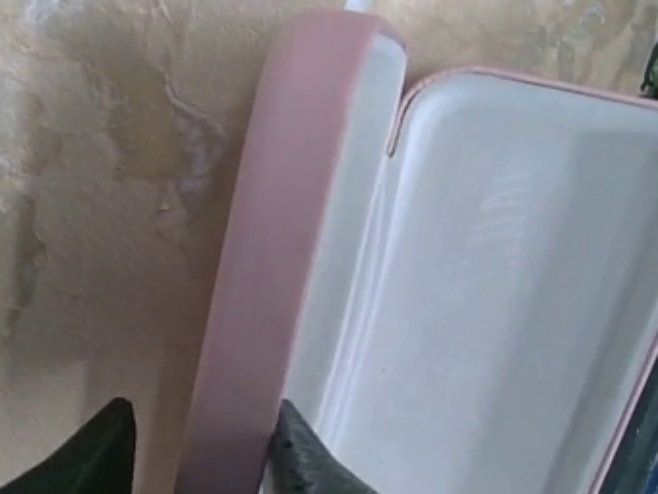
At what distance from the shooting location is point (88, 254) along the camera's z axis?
149 millimetres

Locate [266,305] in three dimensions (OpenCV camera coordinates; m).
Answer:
(-0.010, 0.009, 0.114)

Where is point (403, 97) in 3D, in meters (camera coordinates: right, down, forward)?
(0.016, -0.033, 0.174)

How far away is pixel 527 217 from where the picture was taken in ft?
0.60

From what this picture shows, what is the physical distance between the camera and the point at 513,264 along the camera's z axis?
0.19 m

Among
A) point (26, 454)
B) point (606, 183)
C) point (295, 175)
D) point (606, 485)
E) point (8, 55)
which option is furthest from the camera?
point (606, 485)

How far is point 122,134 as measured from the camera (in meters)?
0.15

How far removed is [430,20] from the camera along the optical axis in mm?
181

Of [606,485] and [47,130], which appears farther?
[606,485]

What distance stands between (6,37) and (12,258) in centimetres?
4.1

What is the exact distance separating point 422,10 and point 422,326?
0.08 metres

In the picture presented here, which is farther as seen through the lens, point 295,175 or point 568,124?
point 568,124

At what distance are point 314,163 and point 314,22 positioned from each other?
2.1 centimetres

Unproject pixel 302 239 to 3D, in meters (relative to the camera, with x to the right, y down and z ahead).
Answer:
(-0.004, -0.001, 0.111)

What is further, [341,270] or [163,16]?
[341,270]

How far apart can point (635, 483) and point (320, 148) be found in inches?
10.19

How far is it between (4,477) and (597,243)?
0.14 metres

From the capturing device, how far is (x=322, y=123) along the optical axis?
107mm

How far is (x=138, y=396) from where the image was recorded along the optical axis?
0.548 feet

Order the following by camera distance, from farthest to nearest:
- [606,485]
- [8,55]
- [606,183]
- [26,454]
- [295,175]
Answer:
[606,485]
[606,183]
[26,454]
[8,55]
[295,175]

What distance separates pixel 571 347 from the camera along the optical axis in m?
0.19

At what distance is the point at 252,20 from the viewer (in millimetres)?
155
